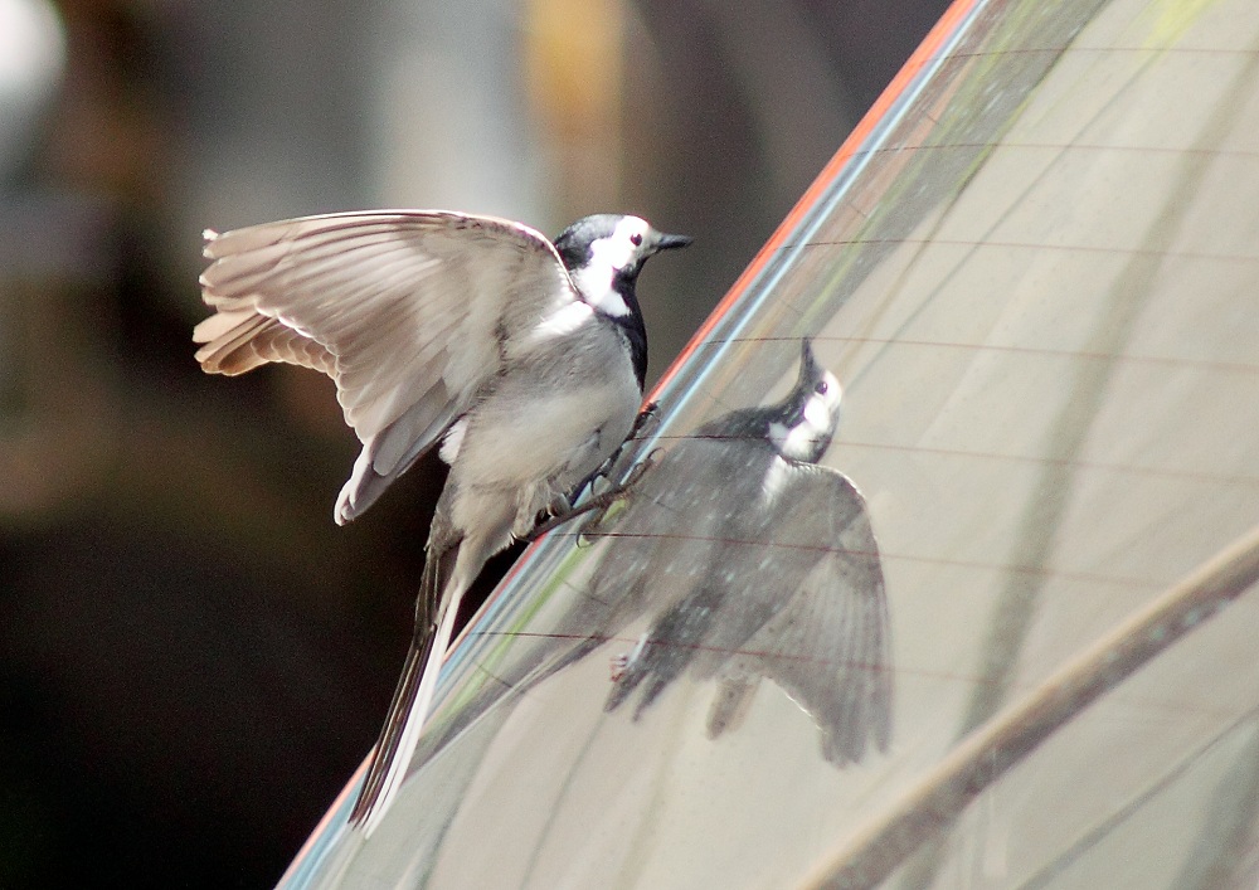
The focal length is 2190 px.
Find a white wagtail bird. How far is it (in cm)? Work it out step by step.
Location: (445, 377)
Endpoints: (374, 825), (424, 210)
Size in pixels = √((424 - 374)² + (825 - 210)²) = 617 px
Real size ≈ 16.0 cm
Depth = focal length × real size / size in pixels = 2190 × 16.0 / 617 = 56.8 cm
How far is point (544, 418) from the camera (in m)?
0.61
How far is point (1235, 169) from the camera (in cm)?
39.8
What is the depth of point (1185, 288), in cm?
39.1
